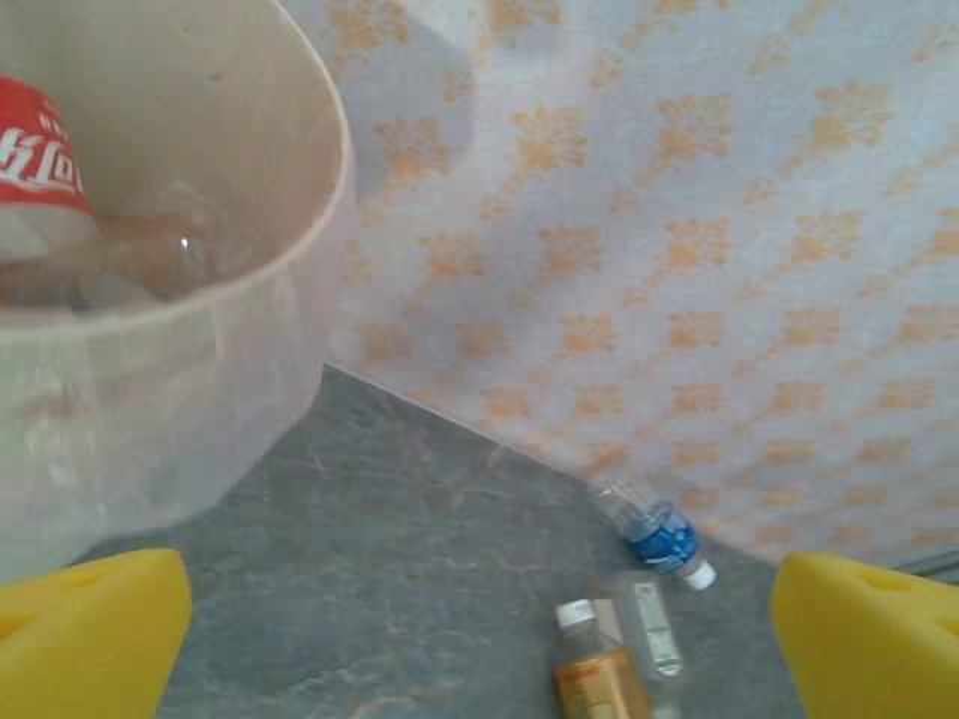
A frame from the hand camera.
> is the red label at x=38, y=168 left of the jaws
yes
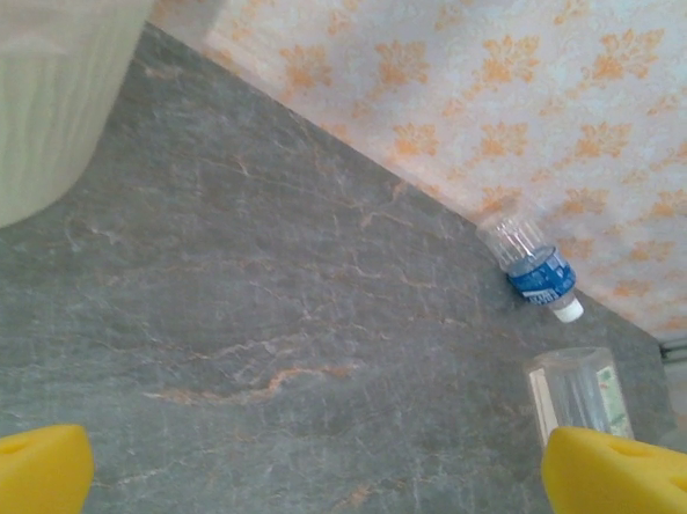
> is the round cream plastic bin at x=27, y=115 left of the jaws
yes
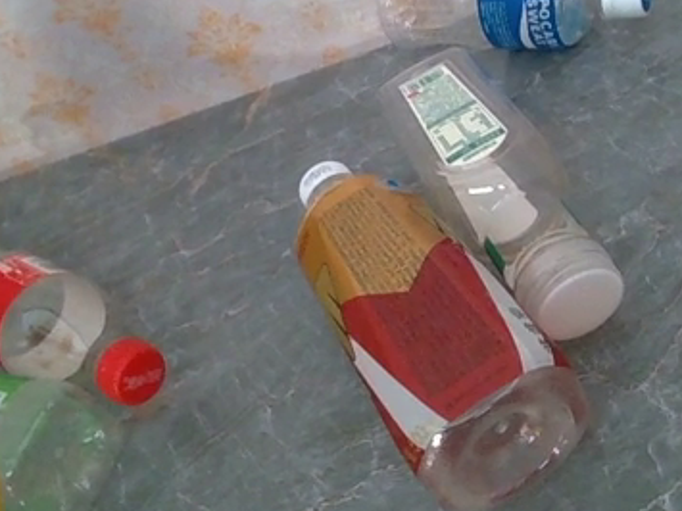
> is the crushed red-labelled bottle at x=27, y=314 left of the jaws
yes
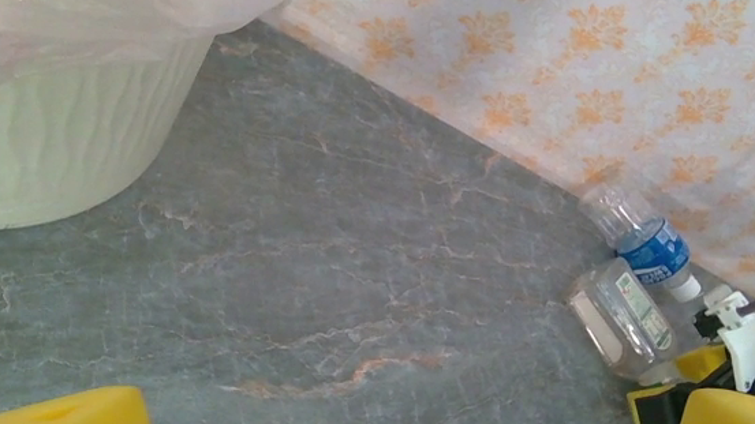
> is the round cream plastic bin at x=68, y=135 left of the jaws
yes
